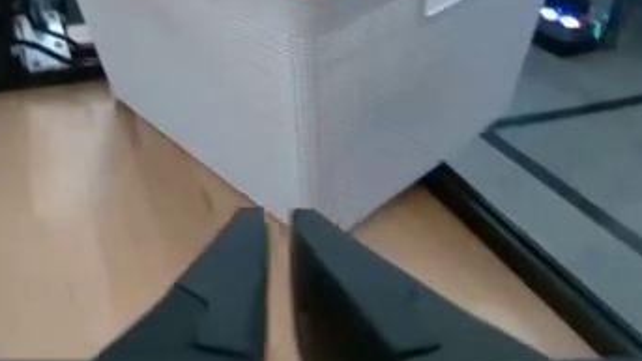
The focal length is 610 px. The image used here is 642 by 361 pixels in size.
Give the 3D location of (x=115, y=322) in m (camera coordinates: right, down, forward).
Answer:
(-0.140, 0.097, 0.402)

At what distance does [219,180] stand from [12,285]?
7.99 inches

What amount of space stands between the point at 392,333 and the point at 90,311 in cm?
38.6

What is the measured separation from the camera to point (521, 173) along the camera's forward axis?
2.349m

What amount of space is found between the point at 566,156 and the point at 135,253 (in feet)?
7.478

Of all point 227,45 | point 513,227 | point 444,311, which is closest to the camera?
point 444,311

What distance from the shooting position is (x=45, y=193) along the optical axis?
50.8cm

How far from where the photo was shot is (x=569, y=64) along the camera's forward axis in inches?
127.95

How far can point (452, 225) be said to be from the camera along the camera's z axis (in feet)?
1.743

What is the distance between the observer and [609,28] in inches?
137.62

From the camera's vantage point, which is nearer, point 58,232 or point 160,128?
point 58,232

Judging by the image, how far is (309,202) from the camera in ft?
1.505

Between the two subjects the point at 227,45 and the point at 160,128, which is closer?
the point at 227,45

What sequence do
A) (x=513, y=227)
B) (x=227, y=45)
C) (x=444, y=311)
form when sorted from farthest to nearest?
(x=513, y=227), (x=227, y=45), (x=444, y=311)

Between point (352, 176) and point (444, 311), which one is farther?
point (352, 176)

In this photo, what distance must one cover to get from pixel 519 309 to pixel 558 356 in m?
0.042

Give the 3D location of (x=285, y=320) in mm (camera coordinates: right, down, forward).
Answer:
(-26, 96, 426)

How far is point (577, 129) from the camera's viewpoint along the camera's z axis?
265.8 centimetres

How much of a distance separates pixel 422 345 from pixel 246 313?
0.74 inches

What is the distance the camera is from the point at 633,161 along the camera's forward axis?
8.115 ft

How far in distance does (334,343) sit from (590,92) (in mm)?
3164

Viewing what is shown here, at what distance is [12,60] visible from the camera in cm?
63.8

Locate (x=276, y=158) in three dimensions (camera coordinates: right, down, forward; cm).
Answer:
(-3.4, -1.7, 45.0)
